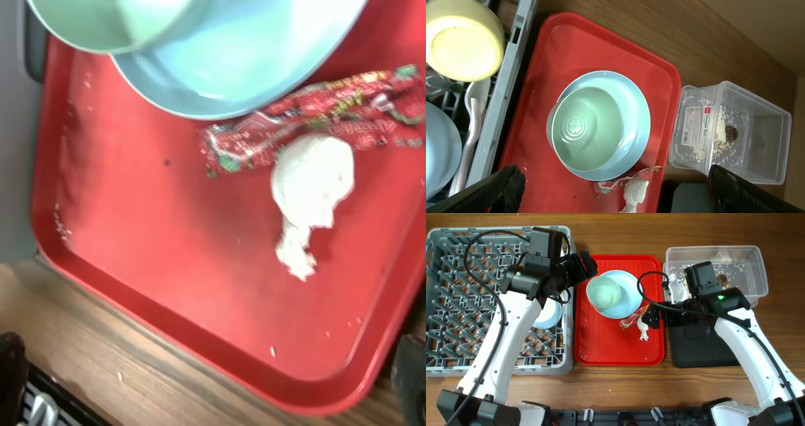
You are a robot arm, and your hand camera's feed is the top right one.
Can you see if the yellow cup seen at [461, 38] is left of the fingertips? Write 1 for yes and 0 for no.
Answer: 1
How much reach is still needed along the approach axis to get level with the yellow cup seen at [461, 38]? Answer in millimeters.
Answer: 94
